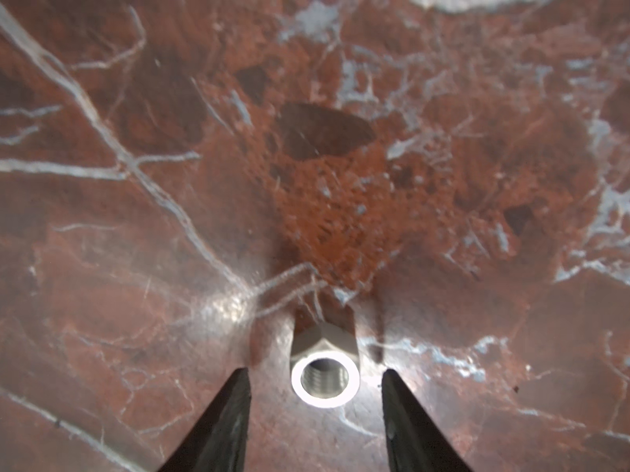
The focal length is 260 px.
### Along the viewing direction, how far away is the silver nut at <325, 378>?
The silver nut at <325, 378> sits about 0.099 metres away.

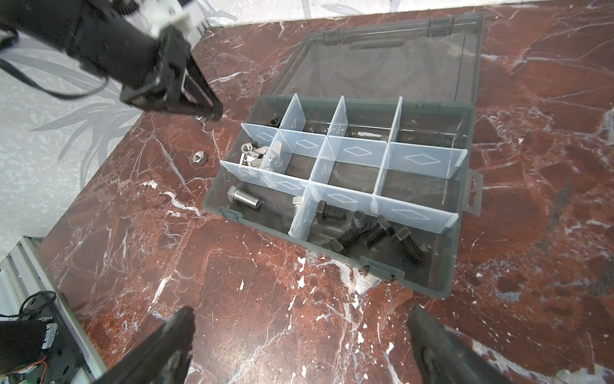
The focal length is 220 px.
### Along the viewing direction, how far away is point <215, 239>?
Point <215, 239> sits about 0.332 metres away.

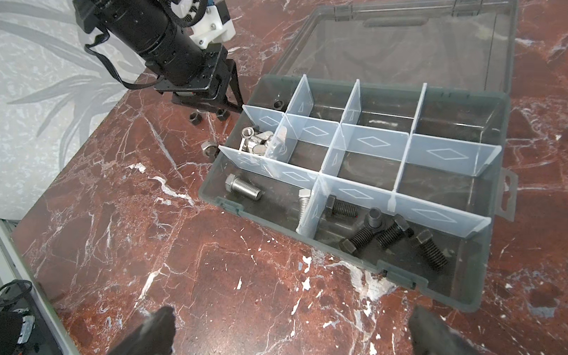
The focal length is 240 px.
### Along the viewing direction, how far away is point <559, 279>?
Point <559, 279> sits about 0.193 metres away.

